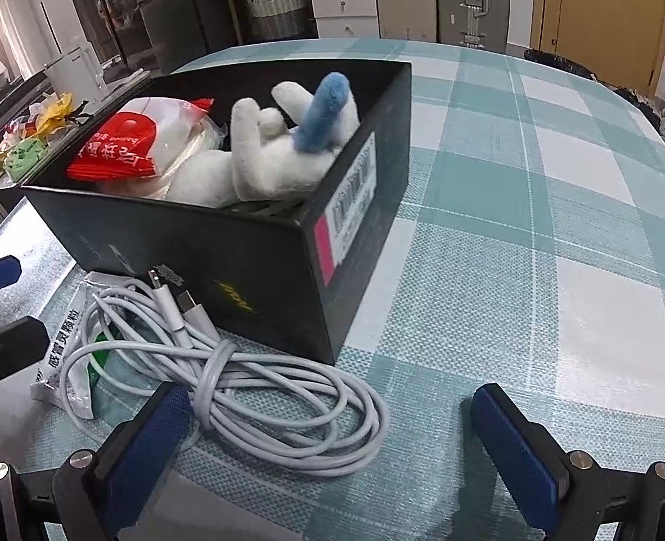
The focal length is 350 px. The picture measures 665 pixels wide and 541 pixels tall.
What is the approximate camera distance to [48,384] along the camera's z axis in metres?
0.132

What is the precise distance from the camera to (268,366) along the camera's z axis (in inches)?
5.15

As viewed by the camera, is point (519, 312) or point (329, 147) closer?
point (329, 147)

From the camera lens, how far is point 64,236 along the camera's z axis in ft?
0.515

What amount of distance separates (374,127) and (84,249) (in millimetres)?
163

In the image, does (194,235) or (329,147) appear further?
(329,147)

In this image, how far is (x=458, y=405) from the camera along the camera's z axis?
0.123m

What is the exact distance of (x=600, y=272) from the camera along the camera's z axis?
0.502 ft

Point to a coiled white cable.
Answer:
[257, 380]

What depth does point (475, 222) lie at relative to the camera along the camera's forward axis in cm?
18.4

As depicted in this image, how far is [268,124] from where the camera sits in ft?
0.408

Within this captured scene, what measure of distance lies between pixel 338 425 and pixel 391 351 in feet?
0.127

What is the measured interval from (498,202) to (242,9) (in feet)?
8.111

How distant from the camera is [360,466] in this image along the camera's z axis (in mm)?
105

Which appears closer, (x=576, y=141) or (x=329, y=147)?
(x=329, y=147)

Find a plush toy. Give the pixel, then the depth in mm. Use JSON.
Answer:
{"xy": [269, 155], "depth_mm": 125}

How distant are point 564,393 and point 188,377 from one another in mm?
154

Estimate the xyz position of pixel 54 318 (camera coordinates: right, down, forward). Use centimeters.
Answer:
(-18.5, 2.9, 17.4)

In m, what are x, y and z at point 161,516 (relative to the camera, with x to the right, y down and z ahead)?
(-0.071, 0.100, 0.102)
